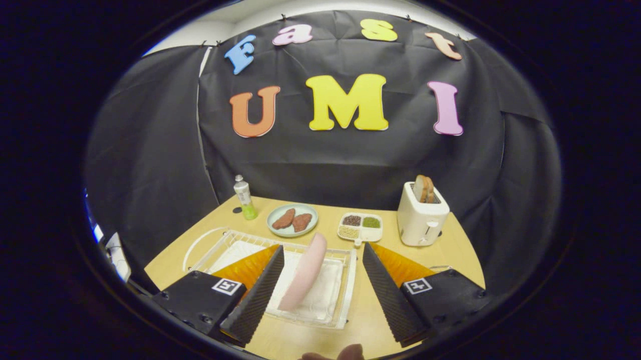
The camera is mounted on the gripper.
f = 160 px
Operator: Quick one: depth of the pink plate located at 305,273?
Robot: Roughly 21.8 cm
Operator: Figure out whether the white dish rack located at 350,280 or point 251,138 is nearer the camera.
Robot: The white dish rack located at 350,280
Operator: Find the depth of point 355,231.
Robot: Roughly 53.3 cm
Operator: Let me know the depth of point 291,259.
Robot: Roughly 41.5 cm
